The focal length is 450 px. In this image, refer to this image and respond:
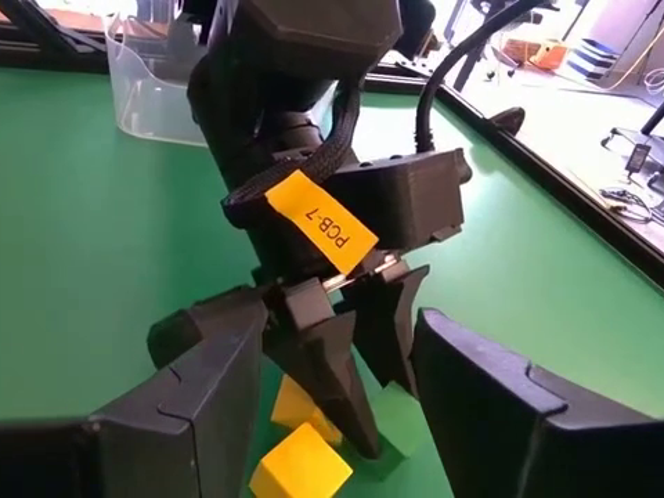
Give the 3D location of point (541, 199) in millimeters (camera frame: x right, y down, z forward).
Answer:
(236, -56, 529)

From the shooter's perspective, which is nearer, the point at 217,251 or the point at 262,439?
the point at 262,439

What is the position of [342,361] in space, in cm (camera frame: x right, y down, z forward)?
(0.4, 5.0, 20.1)

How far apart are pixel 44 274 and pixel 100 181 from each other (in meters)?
0.101

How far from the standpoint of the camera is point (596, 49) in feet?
13.821

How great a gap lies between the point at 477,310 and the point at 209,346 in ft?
0.989

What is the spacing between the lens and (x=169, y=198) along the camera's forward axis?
0.339 metres

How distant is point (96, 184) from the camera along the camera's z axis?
1.070 feet

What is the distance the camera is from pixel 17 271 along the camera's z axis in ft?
0.819

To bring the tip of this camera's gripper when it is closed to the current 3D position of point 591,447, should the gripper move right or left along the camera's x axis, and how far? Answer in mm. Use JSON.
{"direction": "right", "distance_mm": 26}

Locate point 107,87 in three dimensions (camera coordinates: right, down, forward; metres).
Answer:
(-0.228, -0.163, 0.437)

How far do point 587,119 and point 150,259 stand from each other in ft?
14.468

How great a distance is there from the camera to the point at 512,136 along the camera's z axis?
1.979ft

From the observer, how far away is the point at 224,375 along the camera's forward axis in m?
0.071

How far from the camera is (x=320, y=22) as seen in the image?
0.464 ft

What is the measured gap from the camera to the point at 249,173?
0.207 metres

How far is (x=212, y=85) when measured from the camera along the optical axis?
19.8cm

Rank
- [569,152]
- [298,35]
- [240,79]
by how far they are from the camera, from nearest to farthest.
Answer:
[298,35] < [240,79] < [569,152]

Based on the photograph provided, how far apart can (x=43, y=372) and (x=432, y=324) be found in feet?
0.683

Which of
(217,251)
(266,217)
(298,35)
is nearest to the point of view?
(298,35)

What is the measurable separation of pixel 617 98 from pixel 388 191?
5510 millimetres

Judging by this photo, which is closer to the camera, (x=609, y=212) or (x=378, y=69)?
(x=609, y=212)

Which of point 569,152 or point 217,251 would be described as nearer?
point 217,251

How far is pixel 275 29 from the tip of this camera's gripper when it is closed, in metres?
0.092

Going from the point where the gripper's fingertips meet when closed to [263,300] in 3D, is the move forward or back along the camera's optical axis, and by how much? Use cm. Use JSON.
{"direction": "forward", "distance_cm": 8.2}

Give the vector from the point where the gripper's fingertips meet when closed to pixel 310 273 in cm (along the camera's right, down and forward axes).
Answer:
(-1.2, -0.8, 9.1)

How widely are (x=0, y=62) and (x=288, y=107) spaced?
0.395 meters
